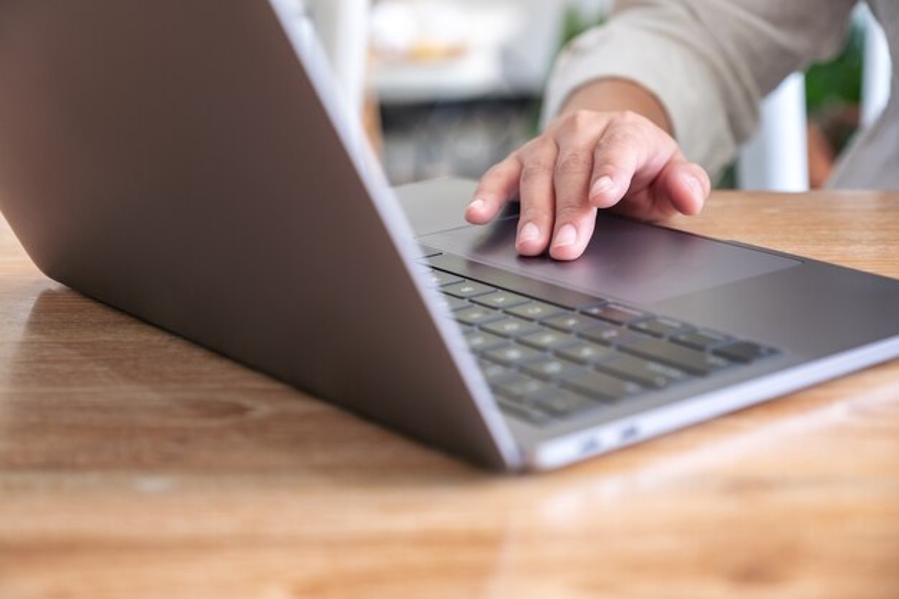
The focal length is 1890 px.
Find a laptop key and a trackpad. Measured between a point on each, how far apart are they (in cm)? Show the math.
Laptop key: at (677, 356), depth: about 65.1 cm
Trackpad: at (619, 260), depth: about 78.7 cm
Offset across the image: about 3.7 cm
Depth offset = 78.7 - 65.1 = 13.6 cm
Distance = sqrt(offset across the image^2 + depth offset^2) = sqrt(3.7^2 + 13.6^2) = 14.1 cm
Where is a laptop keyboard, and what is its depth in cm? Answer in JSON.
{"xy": [579, 349], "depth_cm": 65.3}
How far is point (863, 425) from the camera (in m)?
0.635
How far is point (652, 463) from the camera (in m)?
0.610
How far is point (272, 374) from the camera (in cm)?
67.9
